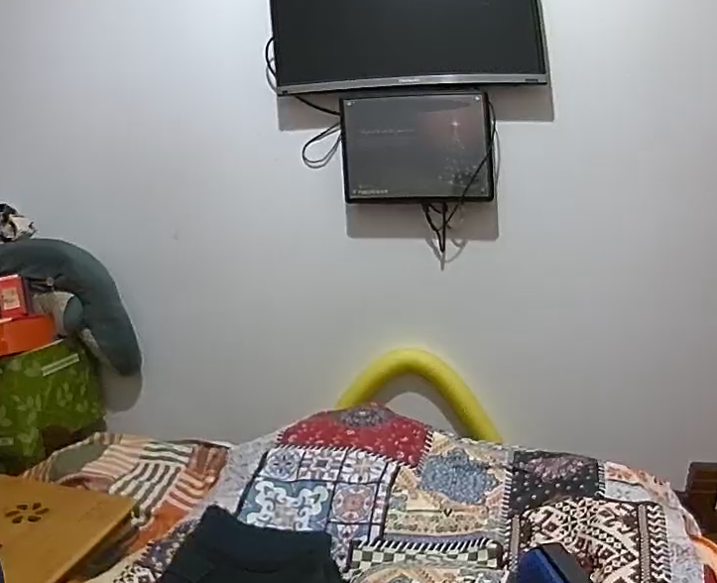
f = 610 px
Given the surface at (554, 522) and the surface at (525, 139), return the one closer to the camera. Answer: The surface at (554, 522)
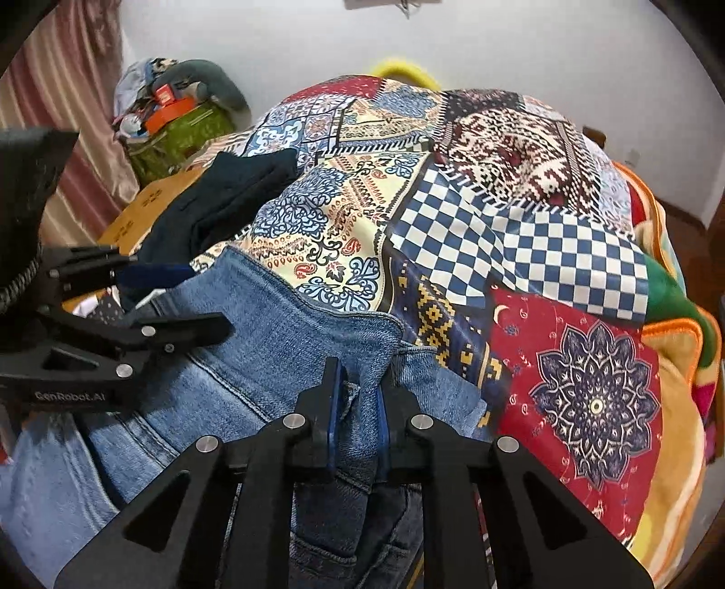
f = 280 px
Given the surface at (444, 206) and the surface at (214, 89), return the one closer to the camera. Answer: The surface at (444, 206)
